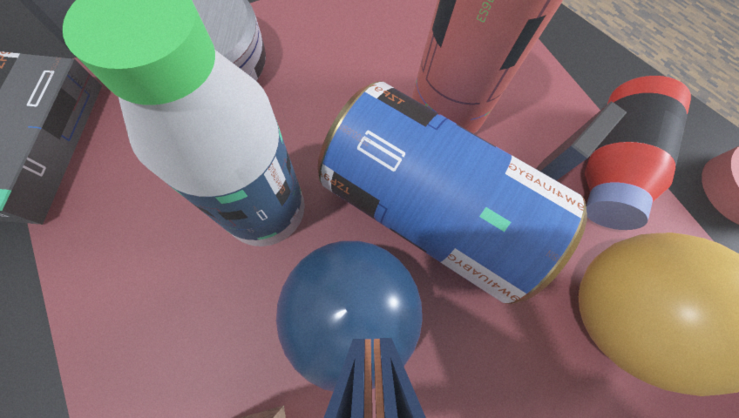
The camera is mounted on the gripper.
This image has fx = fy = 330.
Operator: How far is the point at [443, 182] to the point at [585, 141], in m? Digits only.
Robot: 0.07
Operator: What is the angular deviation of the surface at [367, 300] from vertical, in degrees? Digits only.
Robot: 80
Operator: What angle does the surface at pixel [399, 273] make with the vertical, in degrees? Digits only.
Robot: 38
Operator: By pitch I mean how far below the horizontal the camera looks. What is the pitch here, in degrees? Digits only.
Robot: 70
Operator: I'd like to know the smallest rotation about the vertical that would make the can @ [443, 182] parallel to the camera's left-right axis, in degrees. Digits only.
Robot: 34
